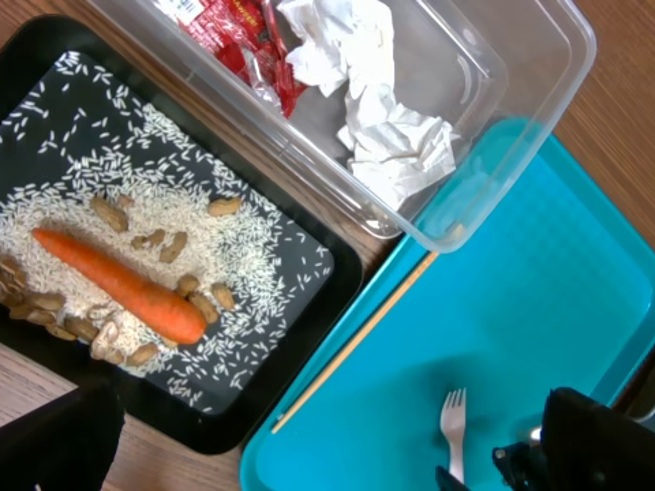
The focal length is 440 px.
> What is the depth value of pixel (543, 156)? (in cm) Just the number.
40.6
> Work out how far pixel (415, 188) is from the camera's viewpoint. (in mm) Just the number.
345
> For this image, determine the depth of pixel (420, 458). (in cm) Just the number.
41.6
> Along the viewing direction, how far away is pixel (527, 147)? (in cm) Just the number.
28.9
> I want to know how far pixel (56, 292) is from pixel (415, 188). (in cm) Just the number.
27.1
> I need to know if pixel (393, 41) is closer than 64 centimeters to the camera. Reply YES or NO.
YES
